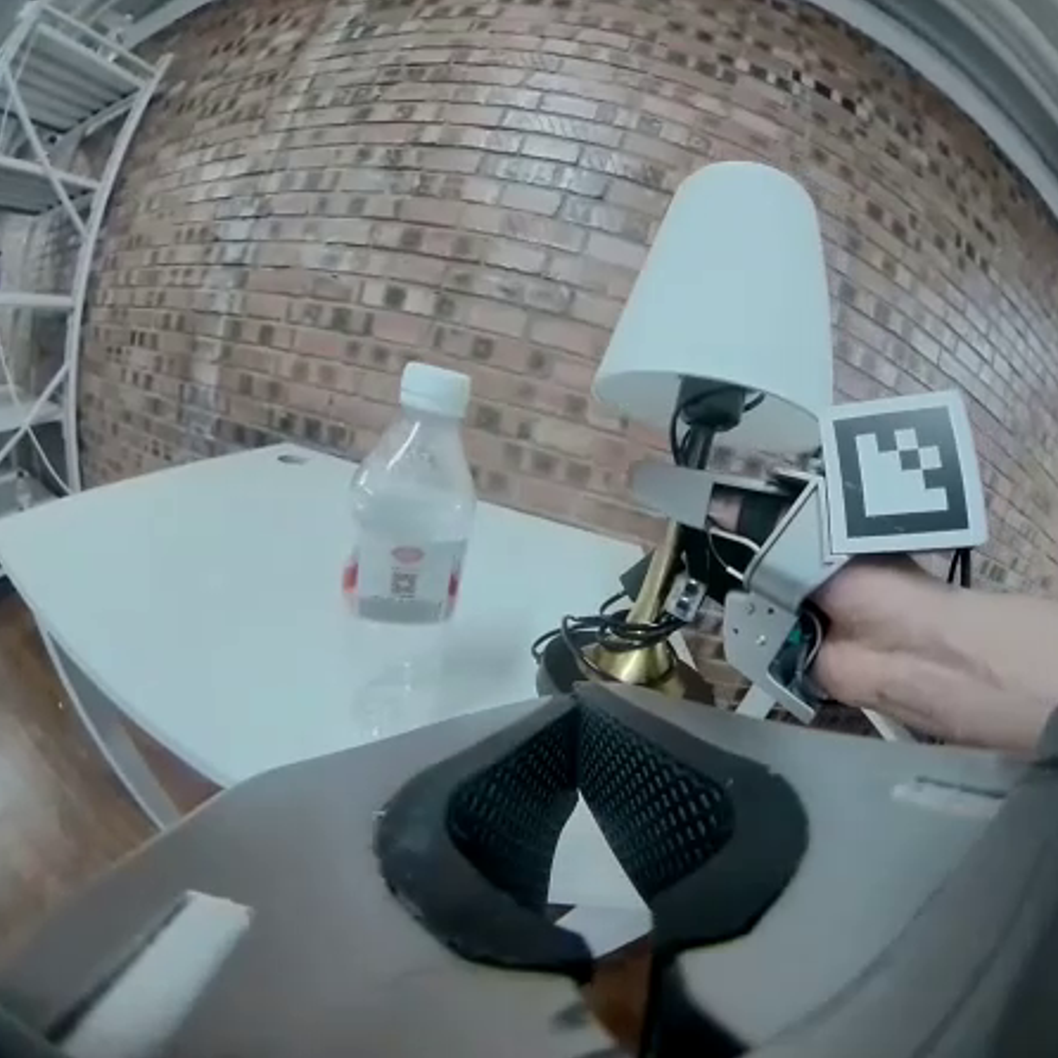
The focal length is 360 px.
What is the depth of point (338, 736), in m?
0.18
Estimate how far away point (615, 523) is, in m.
0.70
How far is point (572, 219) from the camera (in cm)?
55.8
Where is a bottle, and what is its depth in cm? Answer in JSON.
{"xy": [413, 487], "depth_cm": 14.6}
